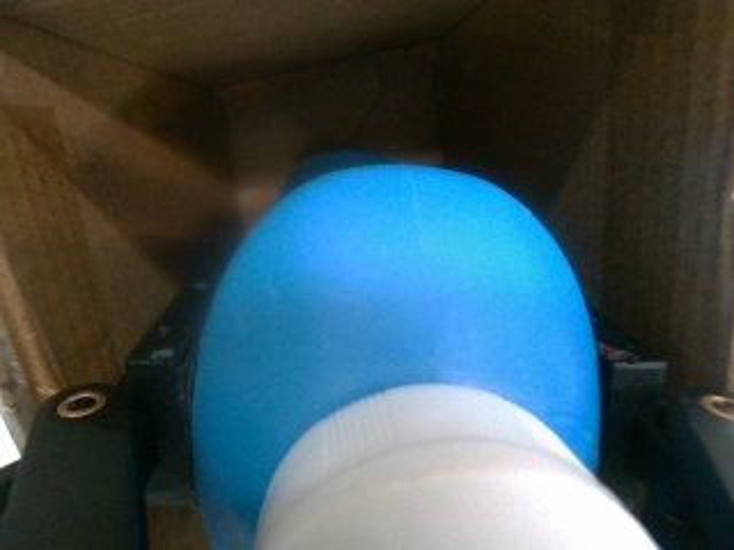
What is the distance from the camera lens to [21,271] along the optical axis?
0.07 metres

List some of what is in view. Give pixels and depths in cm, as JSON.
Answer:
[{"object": "blue bottle", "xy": [397, 310], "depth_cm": 7.0}, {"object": "white cap", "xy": [443, 470], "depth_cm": 5.3}]

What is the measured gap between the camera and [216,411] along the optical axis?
0.07m

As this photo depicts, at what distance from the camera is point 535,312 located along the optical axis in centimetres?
7.5

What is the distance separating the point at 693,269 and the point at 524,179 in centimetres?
5.9

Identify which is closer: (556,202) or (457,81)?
(556,202)

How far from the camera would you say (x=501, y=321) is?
0.239ft

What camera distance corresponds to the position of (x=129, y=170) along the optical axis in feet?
0.35

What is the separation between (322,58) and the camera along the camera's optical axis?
0.18m

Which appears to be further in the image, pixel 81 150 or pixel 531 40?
pixel 531 40

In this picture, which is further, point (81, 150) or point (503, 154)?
point (503, 154)

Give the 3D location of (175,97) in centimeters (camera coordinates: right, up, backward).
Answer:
(-5.9, 5.5, -14.8)

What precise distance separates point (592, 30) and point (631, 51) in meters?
0.01

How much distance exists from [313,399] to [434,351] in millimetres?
18

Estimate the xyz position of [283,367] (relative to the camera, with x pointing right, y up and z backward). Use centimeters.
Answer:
(-1.2, -1.3, -7.2)

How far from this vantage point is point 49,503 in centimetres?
5.4

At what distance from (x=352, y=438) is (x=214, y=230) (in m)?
0.13

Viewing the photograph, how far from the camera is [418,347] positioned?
7.0cm
